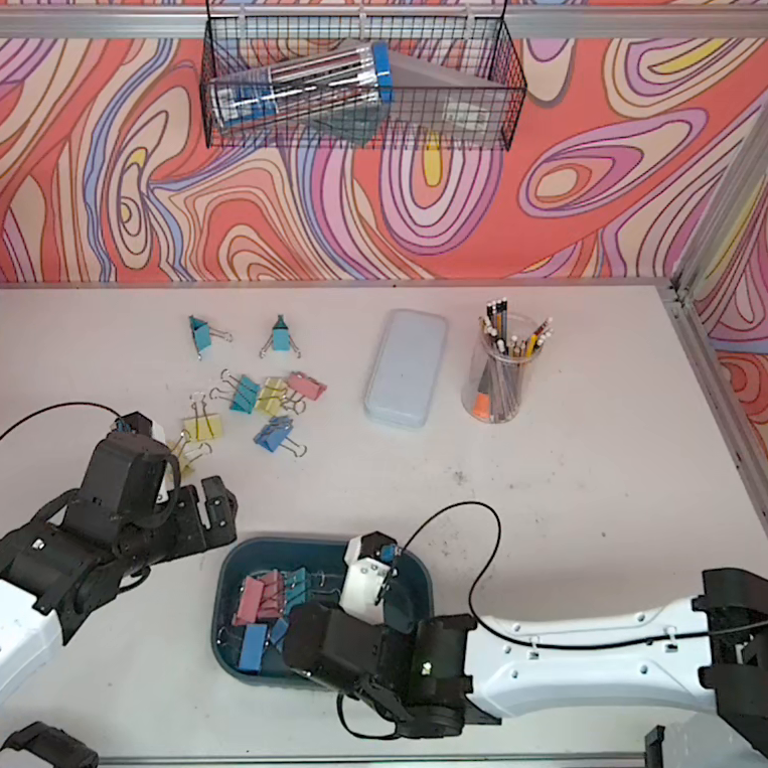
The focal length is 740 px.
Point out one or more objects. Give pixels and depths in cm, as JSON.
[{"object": "pink binder clip", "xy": [310, 390], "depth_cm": 107.9}, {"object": "clear pen cup", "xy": [505, 347], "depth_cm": 93.2}]
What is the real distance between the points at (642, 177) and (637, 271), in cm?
20.2
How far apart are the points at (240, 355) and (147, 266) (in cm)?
25.0
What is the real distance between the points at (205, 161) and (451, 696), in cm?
80.8
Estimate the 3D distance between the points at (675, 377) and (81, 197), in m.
0.95
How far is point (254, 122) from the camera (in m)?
0.83
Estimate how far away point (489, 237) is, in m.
1.20
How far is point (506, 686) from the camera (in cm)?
53.7
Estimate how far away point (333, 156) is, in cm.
109.1
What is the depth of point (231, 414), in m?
1.06
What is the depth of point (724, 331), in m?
1.18
